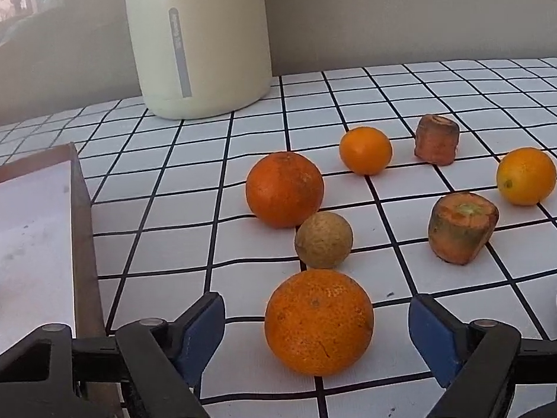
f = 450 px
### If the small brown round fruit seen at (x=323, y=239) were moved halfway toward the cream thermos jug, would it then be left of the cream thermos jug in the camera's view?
no

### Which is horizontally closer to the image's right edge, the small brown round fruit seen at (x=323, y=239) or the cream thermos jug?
the small brown round fruit

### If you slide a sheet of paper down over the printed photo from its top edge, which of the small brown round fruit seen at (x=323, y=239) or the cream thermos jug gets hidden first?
the cream thermos jug

